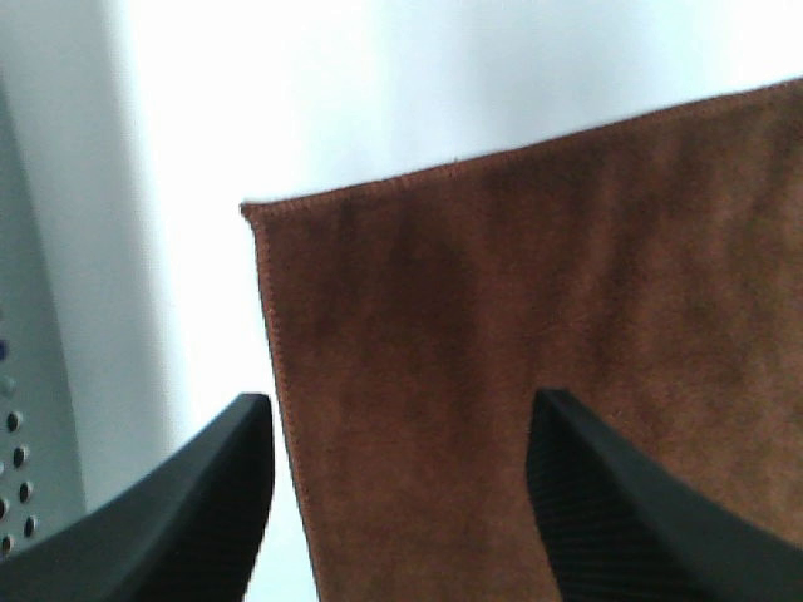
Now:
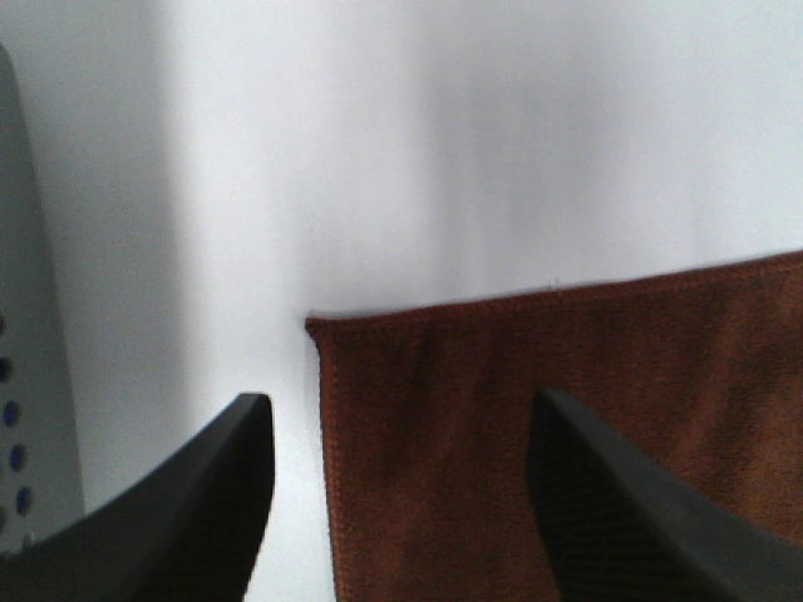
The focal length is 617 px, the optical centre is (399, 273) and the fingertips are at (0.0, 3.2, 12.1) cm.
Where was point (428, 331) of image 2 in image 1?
[346, 207]
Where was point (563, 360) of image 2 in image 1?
[465, 223]
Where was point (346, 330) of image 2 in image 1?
[275, 211]
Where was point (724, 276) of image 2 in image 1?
[601, 135]
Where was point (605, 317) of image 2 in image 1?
[499, 181]
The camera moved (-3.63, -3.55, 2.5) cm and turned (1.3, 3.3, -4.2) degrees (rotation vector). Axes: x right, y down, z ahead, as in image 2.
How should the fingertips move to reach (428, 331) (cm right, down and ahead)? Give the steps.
Same point in image 1: (346, 207)
Lens distortion: small
Corrected for the turn = (346, 207) rotated by (-1.3, -3.3, 4.2) degrees = (315, 216)
Parallax in y = 216 - 331 = -115 px
Pixels from centre = 216 - 273 = -57 px
Depth = (focal length · move down - pixels from centre · move ahead) / parallax = (617 · (-3.55) - (-57) · 2.5) / (-115) = (-2190.35 - (-142.5)) / (-115) = -2047.85 / (-115) = 17.8 cm
Right of the camera = (x - centre x) · depth / focal length = (428 - 399) · 17.8 / 617 = 0.8 cm
Down from the camera = (y - centre y) · depth / focal length = (331 - 273) · 17.8 / 617 = 1.7 cm
Offset = (right, down, depth) - fingertips = (0.8, 1.7, 17.8) - (0.0, 3.2, 12.1) = (0.8, -1.5, 5.7) cm
Between the fingers? no
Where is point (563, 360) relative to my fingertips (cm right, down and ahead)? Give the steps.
Same point in image 1: (465, 223)
Lens distortion: small
Corrected for the turn = (465, 223) rotated by (-1.3, -3.3, 4.2) degrees = (432, 241)
Parallax in x = 432 - 563 = -131 px
Pixels from centre = 432 - 399 = 33 px
Depth = (focal length · move right - pixels from centre · move ahead) / parallax = (617 · (-3.63) - 33 · 2.5) / (-131) = (-2239.71 - 82.5) / (-131) = -2322.21 / (-131) = 17.7 cm
Right of the camera = (x - centre x) · depth / focal length = (563 - 399) · 17.7 / 617 = 4.7 cm
Down from the camera = (y - centre y) · depth / focal length = (360 - 273) · 17.7 / 617 = 2.5 cm
Offset = (right, down, depth) - fingertips = (4.7, 2.5, 17.7) - (0.0, 3.2, 12.1) = (4.7, -0.7, 5.6) cm
Between the fingers? no
